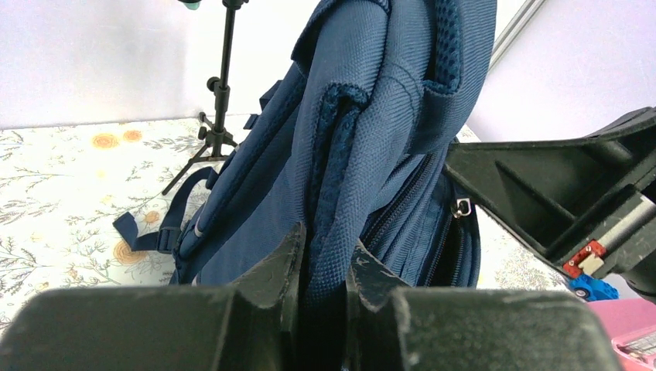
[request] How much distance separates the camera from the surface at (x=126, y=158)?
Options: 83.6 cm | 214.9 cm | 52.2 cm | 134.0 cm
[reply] 52.2 cm
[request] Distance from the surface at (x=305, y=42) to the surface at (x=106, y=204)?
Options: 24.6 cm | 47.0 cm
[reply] 47.0 cm
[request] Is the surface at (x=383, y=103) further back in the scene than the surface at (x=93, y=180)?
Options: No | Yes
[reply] No
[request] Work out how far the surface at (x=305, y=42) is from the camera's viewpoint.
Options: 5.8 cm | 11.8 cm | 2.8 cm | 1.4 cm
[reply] 11.8 cm
